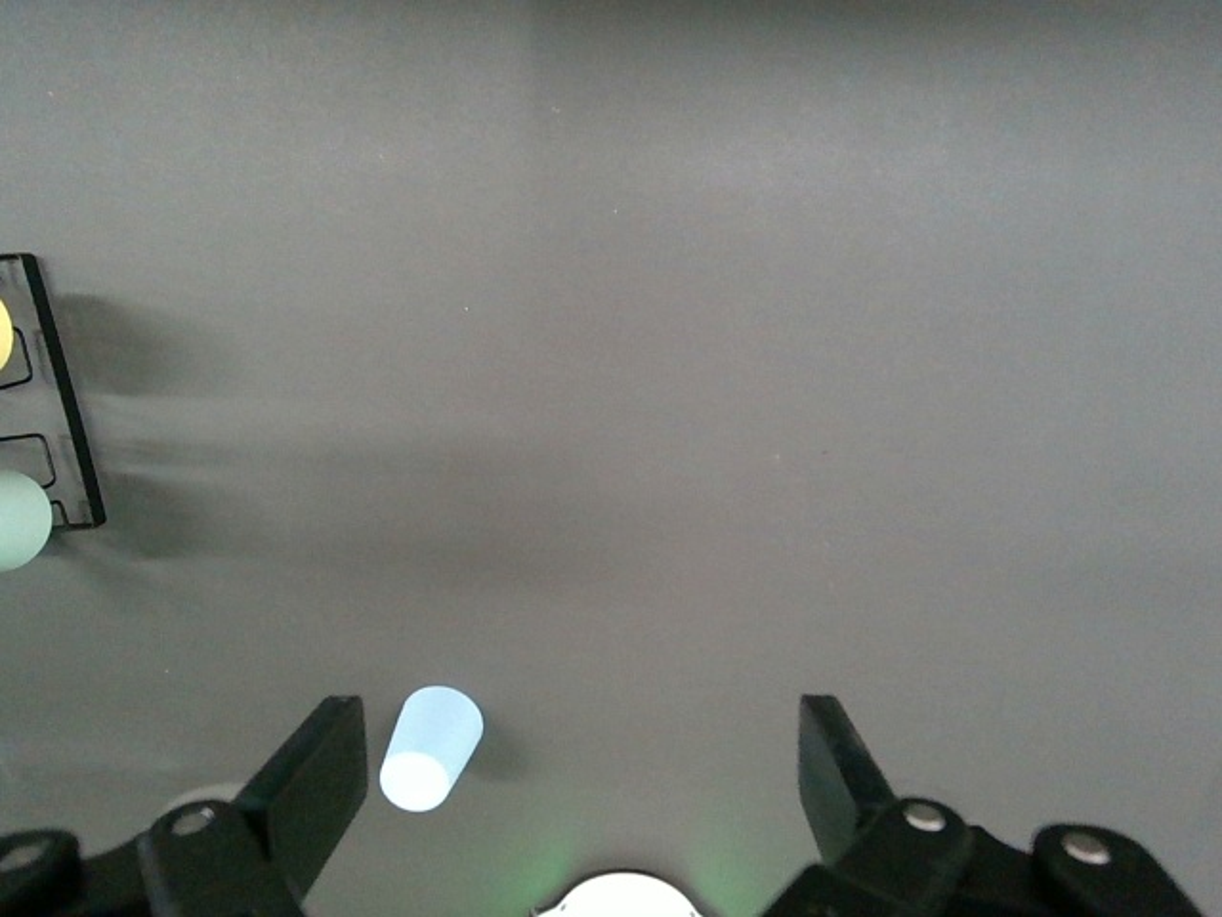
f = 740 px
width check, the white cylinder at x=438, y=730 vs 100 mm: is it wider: No
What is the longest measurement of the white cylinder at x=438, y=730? 108 mm
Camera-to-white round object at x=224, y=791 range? 711 mm
